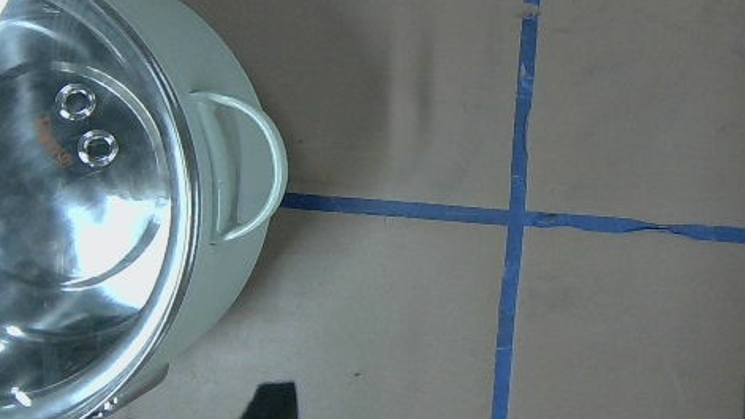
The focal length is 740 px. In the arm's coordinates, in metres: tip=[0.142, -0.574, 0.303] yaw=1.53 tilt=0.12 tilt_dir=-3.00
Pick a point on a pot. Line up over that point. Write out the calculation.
Pot: at (119, 157)
Going straight down, the gripper lands at: (494, 224)
Gap right in the image: about -0.217 m
Gap up in the image: about 0.049 m
Image right, in the arm's axes = (cos(yaw), sin(yaw)) = (cos(1.53), sin(1.53)) = (0.041, 0.999)
Image up, in the arm's axes = (-sin(yaw), cos(yaw)) = (-0.999, 0.041)
Move = gap right * image right + gap up * image up = -0.217 * (0.041, 0.999) + 0.049 * (-0.999, 0.041) = (-0.058, -0.215) m
Target = tip + move = (0.142, -0.574) + (-0.058, -0.215) = (0.084, -0.789) m
Length of the move = sqrt((-0.058)^2 + (-0.215)^2) = 0.223 m
Lined up already (within 0.02 m)? 0.223 >= 0.02, so no
